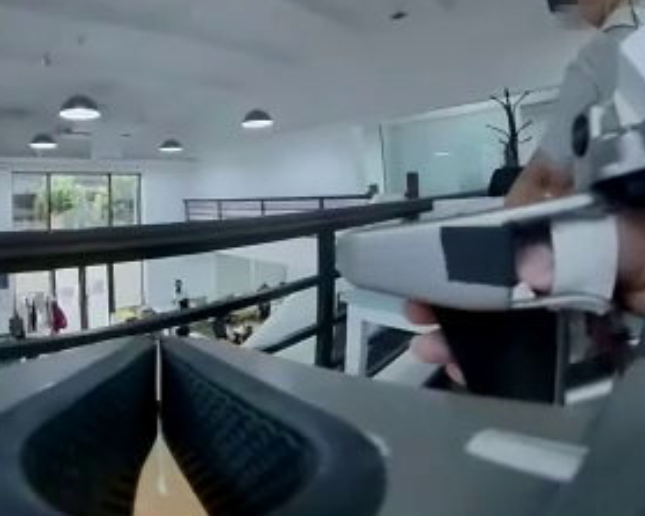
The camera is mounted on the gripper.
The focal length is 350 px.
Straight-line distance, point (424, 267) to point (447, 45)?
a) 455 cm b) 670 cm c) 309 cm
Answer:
b
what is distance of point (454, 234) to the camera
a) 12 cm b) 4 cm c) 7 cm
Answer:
a
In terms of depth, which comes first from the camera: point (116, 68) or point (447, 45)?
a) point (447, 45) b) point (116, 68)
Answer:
b
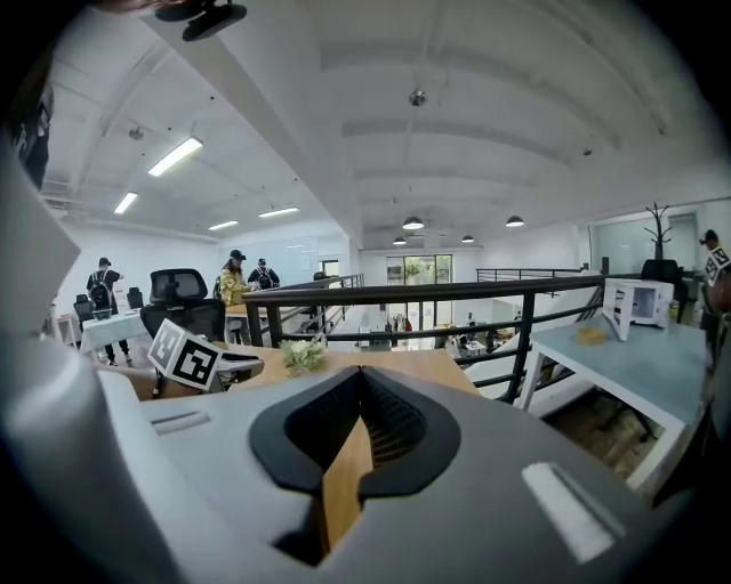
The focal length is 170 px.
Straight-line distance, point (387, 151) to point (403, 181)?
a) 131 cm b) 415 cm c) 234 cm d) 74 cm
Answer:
a
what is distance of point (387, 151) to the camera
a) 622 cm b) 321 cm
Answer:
b
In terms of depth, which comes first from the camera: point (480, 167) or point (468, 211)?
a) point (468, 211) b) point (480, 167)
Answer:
b
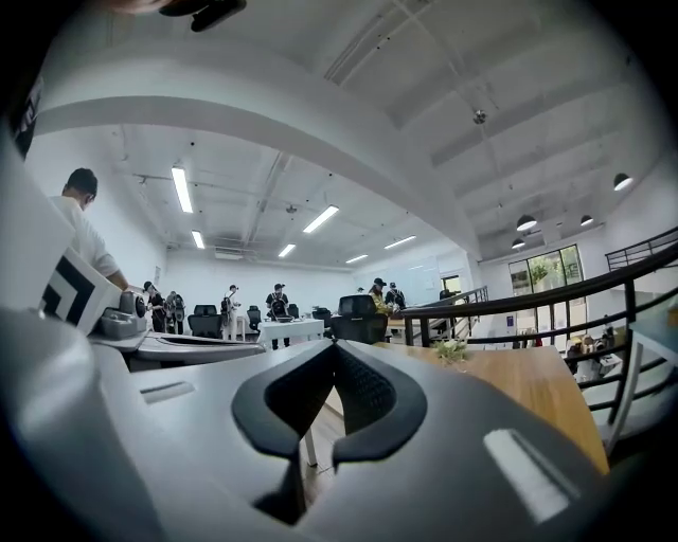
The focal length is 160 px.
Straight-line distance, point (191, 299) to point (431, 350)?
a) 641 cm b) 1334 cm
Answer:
a
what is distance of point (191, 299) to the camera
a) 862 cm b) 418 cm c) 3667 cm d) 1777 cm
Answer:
b
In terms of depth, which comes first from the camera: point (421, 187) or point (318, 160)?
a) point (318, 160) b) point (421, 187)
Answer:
a
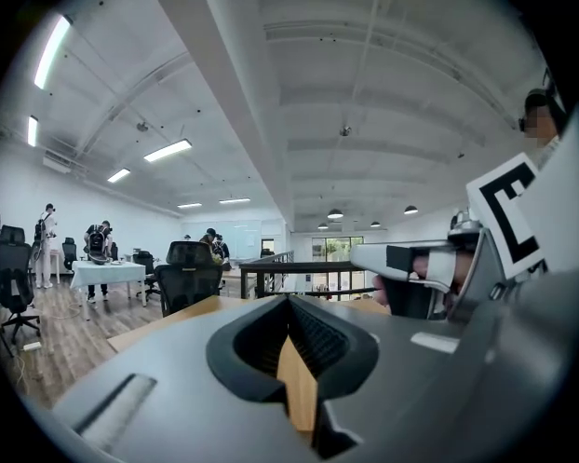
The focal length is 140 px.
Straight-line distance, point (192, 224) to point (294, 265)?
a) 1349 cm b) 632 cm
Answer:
b
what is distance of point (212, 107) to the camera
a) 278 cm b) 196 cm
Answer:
b
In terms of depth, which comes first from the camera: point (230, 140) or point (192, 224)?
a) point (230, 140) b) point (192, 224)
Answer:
a
